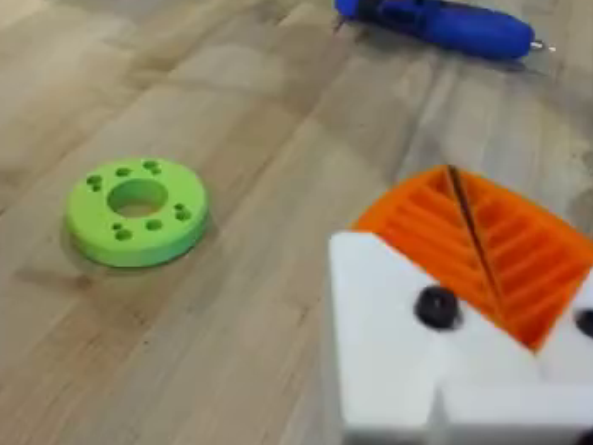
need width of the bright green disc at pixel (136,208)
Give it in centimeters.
roughly 8.5 cm
